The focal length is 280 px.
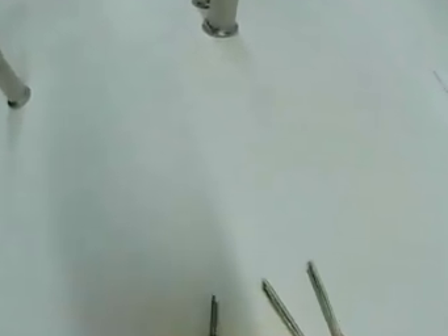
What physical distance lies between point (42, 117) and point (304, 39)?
199mm

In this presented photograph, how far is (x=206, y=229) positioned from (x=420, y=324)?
0.149 meters

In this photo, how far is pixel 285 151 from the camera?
0.510 feet

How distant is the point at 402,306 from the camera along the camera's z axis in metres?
0.126

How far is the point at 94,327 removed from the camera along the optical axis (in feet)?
0.339

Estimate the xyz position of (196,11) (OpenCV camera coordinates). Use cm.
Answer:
(-2.0, -13.2, 20.5)

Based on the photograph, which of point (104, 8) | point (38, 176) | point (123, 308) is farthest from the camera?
point (104, 8)

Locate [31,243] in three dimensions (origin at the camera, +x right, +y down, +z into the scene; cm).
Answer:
(-9.9, 3.5, 11.5)

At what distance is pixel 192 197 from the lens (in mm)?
137

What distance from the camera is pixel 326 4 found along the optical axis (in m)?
0.246

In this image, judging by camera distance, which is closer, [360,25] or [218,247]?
[218,247]

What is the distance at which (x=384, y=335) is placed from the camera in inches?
4.64

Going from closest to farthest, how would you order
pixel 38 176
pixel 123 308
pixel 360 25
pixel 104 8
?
pixel 123 308 < pixel 38 176 < pixel 104 8 < pixel 360 25

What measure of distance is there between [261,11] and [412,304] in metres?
0.248

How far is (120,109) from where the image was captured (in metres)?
0.154

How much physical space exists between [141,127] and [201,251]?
0.075 metres

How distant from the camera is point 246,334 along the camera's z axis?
11.2 centimetres

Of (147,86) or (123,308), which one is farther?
(147,86)

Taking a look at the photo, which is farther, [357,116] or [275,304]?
[357,116]

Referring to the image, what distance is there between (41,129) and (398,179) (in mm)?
229

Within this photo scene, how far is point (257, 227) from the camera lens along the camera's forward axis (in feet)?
0.441

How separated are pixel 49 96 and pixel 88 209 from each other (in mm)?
89

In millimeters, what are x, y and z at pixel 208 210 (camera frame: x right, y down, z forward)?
(-8, 21, 135)
